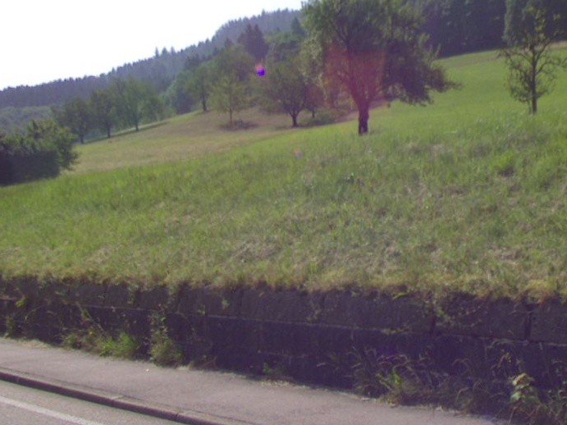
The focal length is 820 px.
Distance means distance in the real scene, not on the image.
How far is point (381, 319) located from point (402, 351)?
0.36 m

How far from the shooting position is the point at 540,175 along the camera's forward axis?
8.28 meters

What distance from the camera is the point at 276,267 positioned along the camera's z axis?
8675 mm

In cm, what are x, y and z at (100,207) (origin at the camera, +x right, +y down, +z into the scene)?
(-317, -9, 1447)

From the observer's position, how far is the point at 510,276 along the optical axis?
260 inches

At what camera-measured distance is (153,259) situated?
34.7 feet

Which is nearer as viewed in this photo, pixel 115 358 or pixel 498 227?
pixel 498 227

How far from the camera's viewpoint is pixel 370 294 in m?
7.49

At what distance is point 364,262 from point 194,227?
3668 mm

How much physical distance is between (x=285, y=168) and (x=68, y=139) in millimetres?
58182

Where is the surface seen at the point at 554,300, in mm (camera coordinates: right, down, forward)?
(2104, 664, 6223)

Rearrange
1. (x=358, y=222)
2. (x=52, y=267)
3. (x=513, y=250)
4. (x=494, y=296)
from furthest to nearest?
(x=52, y=267)
(x=358, y=222)
(x=513, y=250)
(x=494, y=296)

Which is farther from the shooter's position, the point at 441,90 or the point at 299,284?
the point at 441,90

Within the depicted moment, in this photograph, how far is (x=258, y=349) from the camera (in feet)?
27.6

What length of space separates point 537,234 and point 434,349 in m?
1.37

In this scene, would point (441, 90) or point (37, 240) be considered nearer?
point (37, 240)

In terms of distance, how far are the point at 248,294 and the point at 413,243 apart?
1.92 meters

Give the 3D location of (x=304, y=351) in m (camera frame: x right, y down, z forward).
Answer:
(0.22, 1.31, 7.93)

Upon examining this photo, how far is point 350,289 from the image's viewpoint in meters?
7.69

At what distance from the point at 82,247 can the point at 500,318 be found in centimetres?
755

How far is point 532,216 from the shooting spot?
7.54 m

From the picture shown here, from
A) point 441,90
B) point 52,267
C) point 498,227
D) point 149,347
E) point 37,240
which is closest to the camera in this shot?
point 498,227

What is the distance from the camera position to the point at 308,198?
33.8 ft
